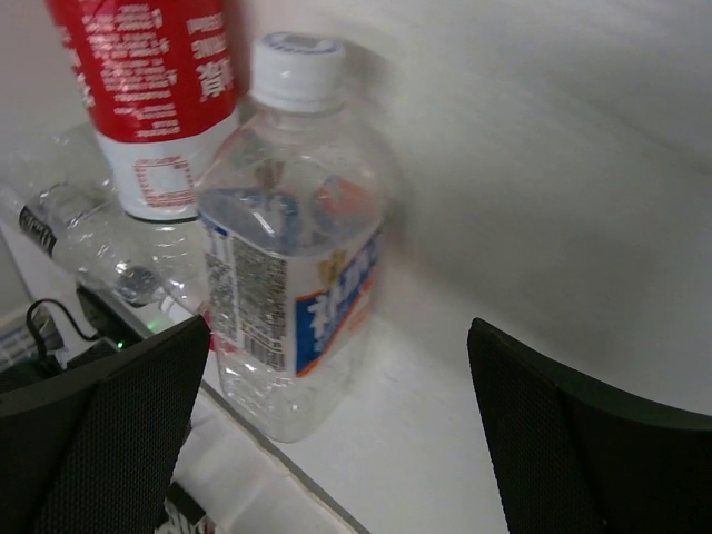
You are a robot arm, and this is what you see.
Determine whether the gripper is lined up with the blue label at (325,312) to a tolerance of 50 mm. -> yes
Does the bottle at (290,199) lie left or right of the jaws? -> left
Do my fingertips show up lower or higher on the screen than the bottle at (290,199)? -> lower
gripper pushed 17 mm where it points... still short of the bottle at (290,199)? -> yes
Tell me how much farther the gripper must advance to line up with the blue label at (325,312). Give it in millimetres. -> approx. 17 mm
